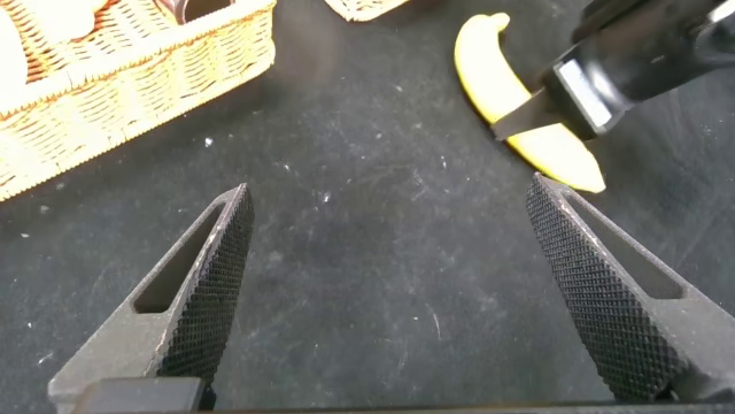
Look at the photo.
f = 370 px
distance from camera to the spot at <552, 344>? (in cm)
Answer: 26.1 cm.
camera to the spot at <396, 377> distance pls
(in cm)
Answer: 23.0 cm.
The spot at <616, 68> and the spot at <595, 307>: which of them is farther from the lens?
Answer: The spot at <616, 68>.
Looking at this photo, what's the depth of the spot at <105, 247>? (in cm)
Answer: 21.9 cm.
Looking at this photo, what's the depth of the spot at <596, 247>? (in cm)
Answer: 8.7 cm.
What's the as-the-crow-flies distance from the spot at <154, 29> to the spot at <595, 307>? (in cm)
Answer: 32.0 cm.
